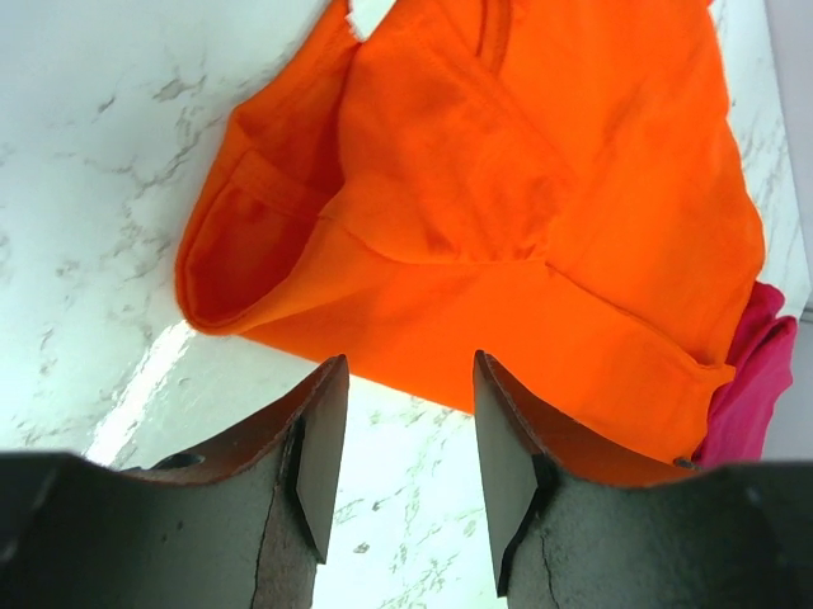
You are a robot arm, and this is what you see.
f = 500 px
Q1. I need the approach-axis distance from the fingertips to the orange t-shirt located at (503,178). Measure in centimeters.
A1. 14.8 cm.

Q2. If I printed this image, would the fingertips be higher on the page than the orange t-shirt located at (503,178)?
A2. No.

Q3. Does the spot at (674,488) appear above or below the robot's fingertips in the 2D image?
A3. Below.

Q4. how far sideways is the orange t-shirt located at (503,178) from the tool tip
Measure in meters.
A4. 0.051 m to the right.

